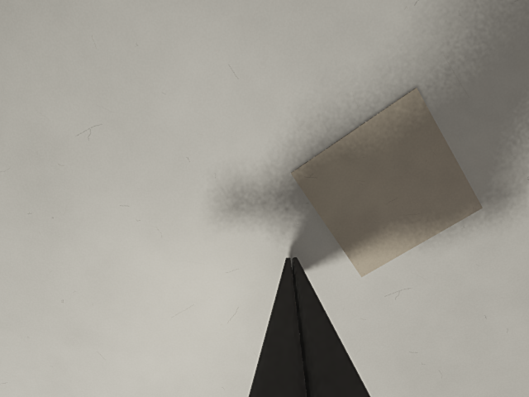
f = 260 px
Prompt: For pointing straight at the tile, is the needed shift up or down in the camera frame?
Response: up

Prompt: For pointing straight at pixel 297,196, is the needed shift up or down in the camera frame?
Response: up

Prompt: For pointing straight at pixel 445,162, is the needed shift up or down in the camera frame?
Response: up

Prompt: For pointing straight at pixel 200,159, is the needed shift up or down in the camera frame?
Response: up

